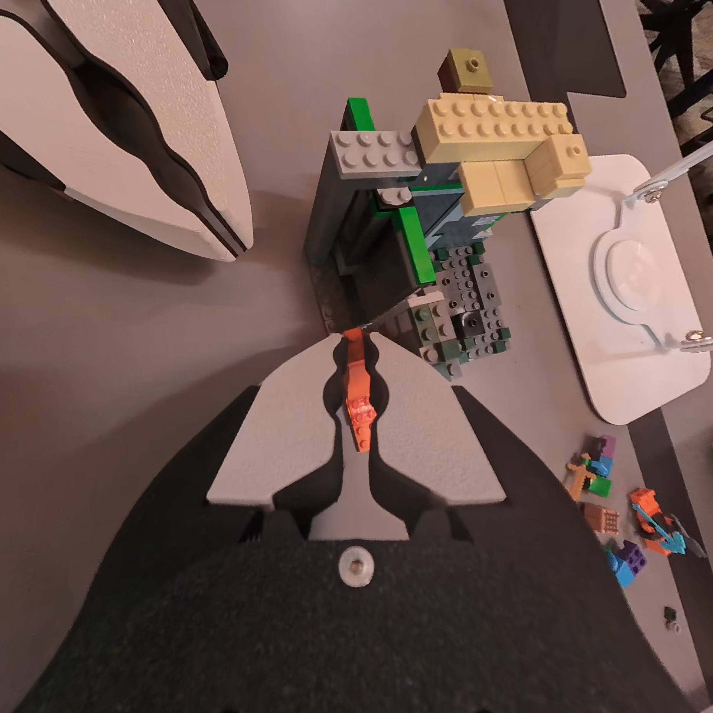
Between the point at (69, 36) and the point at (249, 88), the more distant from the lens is the point at (249, 88).
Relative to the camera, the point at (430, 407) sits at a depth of 87 millimetres.
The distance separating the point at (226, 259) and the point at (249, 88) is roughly 135 millimetres.
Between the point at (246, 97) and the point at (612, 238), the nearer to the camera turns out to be the point at (246, 97).
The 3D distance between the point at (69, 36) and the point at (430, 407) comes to 149 millimetres.
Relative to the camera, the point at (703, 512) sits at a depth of 260 millimetres.
